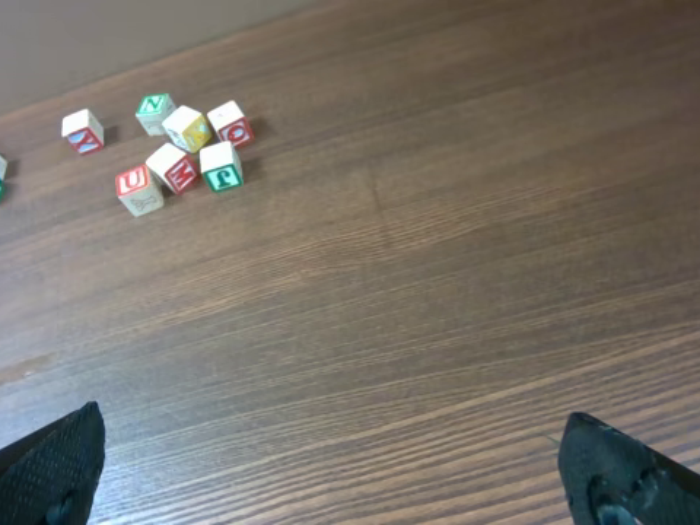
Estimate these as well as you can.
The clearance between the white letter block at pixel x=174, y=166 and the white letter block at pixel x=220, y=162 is 13 millimetres.
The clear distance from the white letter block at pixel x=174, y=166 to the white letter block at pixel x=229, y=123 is 34 millimetres.
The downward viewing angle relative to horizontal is 57 degrees.
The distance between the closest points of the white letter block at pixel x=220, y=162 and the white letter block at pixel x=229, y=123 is 22 millimetres.
